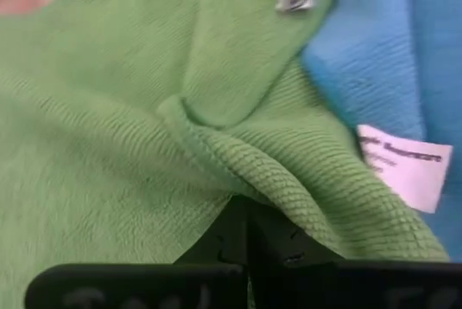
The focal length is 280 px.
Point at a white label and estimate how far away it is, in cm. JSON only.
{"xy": [404, 164], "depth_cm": 9.5}
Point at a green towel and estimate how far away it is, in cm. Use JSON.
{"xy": [227, 177], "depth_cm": 9.8}
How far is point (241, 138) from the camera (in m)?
0.10
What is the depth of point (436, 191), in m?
0.09
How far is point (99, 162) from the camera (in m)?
0.12
